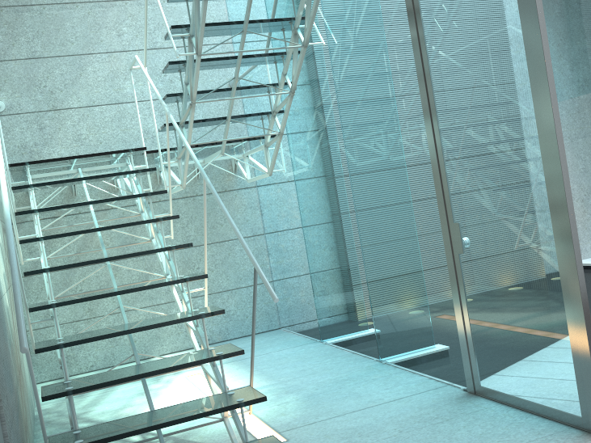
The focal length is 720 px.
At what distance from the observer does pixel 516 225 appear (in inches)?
112

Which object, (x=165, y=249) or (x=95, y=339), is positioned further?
(x=165, y=249)

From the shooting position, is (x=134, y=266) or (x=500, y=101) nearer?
(x=500, y=101)

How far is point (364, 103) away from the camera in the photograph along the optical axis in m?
3.91

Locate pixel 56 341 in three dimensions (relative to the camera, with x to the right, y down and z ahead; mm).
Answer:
(-1052, 528, 3157)

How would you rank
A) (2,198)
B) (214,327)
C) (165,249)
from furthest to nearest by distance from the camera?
(214,327)
(165,249)
(2,198)

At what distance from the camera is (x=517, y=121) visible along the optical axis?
2732 mm

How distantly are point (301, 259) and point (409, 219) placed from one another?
1729 mm

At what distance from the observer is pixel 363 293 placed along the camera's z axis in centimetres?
433

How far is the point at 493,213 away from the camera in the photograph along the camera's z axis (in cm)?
296

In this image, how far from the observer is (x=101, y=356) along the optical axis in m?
5.53

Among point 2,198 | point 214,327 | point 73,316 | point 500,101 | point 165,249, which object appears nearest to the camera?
point 500,101

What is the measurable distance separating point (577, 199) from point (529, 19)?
5019 millimetres

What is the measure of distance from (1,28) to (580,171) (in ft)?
17.9

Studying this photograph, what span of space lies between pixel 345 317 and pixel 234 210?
1686mm

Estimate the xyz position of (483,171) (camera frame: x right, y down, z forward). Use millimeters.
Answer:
(783, -207, 2986)

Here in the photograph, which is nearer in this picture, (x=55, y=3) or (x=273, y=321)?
(x=55, y=3)

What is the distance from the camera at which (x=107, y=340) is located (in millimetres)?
5552

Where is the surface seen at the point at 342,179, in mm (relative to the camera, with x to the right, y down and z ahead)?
(285, -257, 4342)

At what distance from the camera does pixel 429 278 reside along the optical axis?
3.55 meters

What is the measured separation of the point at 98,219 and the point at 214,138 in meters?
1.14

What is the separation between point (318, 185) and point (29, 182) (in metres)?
1.80

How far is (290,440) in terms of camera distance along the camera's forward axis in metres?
3.10
